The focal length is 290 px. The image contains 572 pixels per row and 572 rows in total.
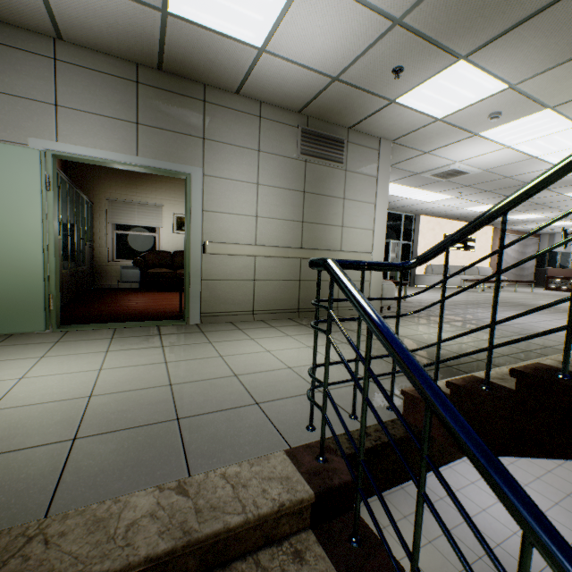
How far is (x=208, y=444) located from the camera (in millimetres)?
1477

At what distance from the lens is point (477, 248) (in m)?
15.2

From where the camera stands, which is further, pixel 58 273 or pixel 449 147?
pixel 449 147

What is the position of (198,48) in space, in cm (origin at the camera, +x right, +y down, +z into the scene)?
(-98, -267, 321)

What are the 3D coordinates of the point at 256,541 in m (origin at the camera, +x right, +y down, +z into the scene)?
(-0.12, 1.00, 1.12)

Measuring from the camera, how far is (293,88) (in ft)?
12.7

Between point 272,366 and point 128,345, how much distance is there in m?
1.60

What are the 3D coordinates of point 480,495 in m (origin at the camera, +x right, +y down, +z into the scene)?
(3.86, 4.16, 5.67)

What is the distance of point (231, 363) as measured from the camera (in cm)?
264

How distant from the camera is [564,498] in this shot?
5.70m

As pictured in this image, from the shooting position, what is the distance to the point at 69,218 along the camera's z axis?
5016 millimetres

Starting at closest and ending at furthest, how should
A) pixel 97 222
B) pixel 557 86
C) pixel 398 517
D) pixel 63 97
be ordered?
pixel 63 97 < pixel 557 86 < pixel 398 517 < pixel 97 222

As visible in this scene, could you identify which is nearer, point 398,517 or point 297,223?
point 297,223

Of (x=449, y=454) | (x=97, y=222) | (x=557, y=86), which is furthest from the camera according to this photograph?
(x=97, y=222)

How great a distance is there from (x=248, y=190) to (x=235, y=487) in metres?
3.86

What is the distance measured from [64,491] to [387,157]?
6.03 metres

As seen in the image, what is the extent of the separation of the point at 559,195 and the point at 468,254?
6464mm

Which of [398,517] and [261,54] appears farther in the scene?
[398,517]

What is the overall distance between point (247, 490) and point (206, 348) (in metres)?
1.99

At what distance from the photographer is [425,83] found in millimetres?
3650

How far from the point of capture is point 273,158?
4.43 m

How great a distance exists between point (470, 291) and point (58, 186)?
45.2 feet

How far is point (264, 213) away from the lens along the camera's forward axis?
4.45 metres
